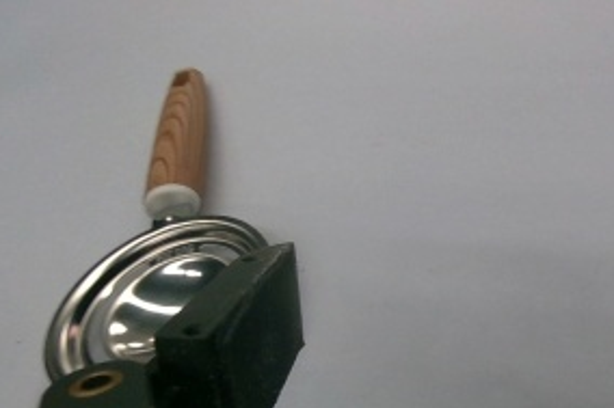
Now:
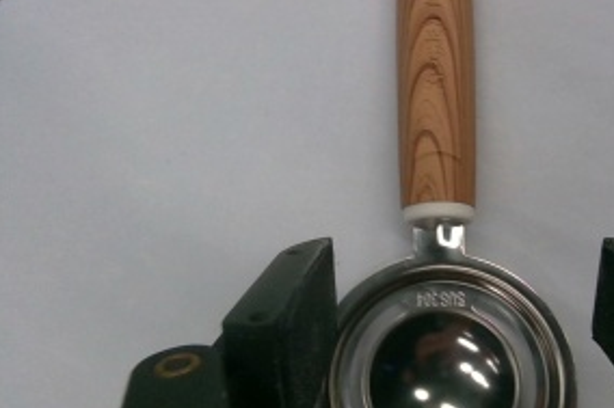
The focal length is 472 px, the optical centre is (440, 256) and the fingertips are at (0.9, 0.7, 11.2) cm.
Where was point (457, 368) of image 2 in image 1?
[185, 292]
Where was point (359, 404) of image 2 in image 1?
[99, 339]
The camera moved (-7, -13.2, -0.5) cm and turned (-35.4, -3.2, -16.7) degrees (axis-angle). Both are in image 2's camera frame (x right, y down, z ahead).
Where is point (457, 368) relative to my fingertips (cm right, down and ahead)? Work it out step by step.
Match in image 1: (185, 292)
Lens distortion: small
Corrected for the turn = (185, 292) rotated by (35.4, 3.2, 16.7) degrees = (216, -114)
Parallax in y = -114 - 368 = -482 px
Pixels from centre = -114 - 256 = -370 px
Depth = (focal length * move down - pixels from centre * move ahead) / parallax = (472 * (-13.2) - (-370) * (-0.5)) / (-482) = (-6230.4 - 185) / (-482) = -6415.4 / (-482) = 13.3 cm
Right of the camera = (x - centre x) * depth / focal length = (457 - 440) * 13.3 / 472 = 0.5 cm
Down from the camera = (y - centre y) * depth / focal length = (368 - 256) * 13.3 / 472 = 3.2 cm
From the fingertips = (right, down, depth) - fingertips = (0.5, 3.2, 13.3) - (0.9, 0.7, 11.2) = (-0.4, 2.5, 2.1) cm
Would closing now pinch that exact spot? no
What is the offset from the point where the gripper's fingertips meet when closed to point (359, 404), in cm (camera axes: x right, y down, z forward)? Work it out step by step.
Match in image 1: (99, 339)
Lens distortion: small
Corrected for the turn = (99, 339) rotated by (35.4, 3.2, 16.7) degrees = (123, -79)
Parallax in y = -79 - 404 = -483 px
Pixels from centre = -79 - 256 = -335 px
Depth = (focal length * move down - pixels from centre * move ahead) / parallax = (472 * (-13.2) - (-335) * (-0.5)) / (-483) = (-6230.4 - 167.5) / (-483) = -6397.9 / (-483) = 13.2 cm
Right of the camera = (x - centre x) * depth / focal length = (359 - 440) * 13.2 / 472 = -2.3 cm
Down from the camera = (y - centre y) * depth / focal length = (404 - 256) * 13.2 / 472 = 4.1 cm
From the fingertips = (right, down, depth) - fingertips = (-2.3, 4.1, 13.2) - (0.9, 0.7, 11.2) = (-3.2, 3.4, 2.0) cm
Would closing now pinch that exact spot? no
